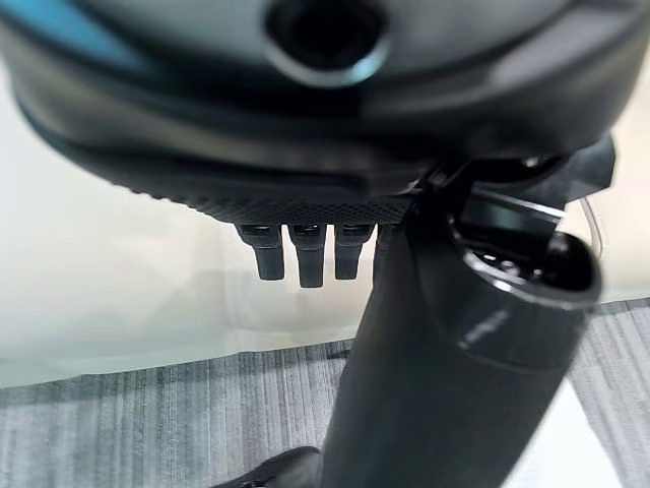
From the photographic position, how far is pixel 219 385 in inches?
23.12

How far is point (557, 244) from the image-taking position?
6.4cm

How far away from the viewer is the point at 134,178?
64mm

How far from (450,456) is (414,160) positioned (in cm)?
7.0

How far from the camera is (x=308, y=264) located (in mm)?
159

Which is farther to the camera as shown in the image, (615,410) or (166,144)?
(615,410)

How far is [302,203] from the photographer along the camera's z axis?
77mm

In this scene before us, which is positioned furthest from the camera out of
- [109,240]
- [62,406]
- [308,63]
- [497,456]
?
[62,406]

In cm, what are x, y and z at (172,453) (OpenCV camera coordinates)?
(-29.8, 35.2, 54.7)

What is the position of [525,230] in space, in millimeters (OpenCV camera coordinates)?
(37, -5, 62)

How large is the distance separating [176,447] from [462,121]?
693 mm

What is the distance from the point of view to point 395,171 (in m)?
0.061

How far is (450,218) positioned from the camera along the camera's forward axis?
66 millimetres

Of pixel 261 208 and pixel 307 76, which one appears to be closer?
pixel 307 76

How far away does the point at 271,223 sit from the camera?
0.094 metres

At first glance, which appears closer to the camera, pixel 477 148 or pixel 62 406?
pixel 477 148

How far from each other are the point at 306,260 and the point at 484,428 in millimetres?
107

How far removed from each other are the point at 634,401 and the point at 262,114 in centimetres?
110.3

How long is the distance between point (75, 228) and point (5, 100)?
0.326ft

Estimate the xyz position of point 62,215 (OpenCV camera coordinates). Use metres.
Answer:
(-0.222, -0.033, 0.246)

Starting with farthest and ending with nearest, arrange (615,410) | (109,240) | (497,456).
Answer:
1. (615,410)
2. (109,240)
3. (497,456)

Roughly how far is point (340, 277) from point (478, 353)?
0.115m

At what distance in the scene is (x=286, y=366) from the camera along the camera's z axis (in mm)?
621
